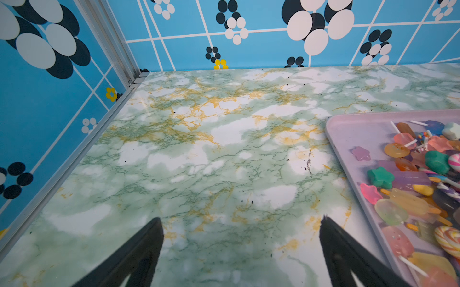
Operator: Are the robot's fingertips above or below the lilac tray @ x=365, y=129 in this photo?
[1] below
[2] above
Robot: 1
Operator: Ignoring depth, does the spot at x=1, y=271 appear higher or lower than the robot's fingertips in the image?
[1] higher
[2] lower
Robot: 2
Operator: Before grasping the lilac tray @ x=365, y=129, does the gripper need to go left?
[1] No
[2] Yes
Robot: 1
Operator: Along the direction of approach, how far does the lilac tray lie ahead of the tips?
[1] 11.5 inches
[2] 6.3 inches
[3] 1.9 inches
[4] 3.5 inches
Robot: 2
